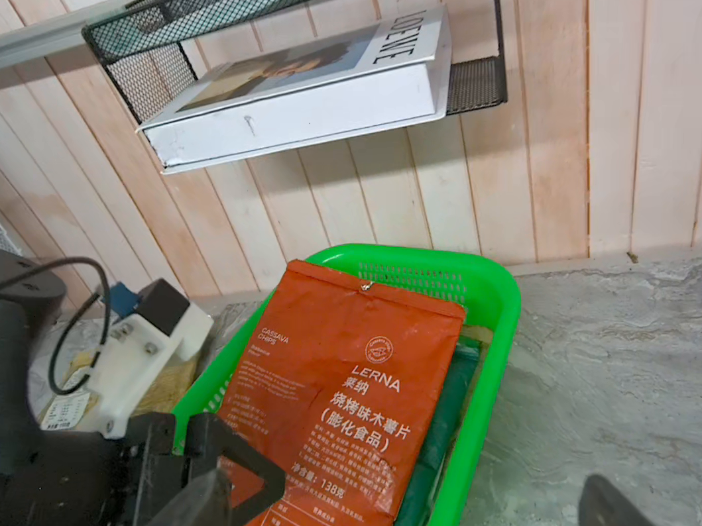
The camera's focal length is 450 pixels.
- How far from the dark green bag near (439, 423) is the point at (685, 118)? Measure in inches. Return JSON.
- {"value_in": 15.0}
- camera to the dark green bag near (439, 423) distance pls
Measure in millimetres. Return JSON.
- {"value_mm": 370}
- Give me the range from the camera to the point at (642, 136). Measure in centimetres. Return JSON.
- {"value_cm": 43.8}
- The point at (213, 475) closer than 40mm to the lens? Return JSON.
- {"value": false}
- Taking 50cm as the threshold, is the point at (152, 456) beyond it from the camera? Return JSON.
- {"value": false}
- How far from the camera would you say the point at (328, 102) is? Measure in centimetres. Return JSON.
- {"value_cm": 36.5}
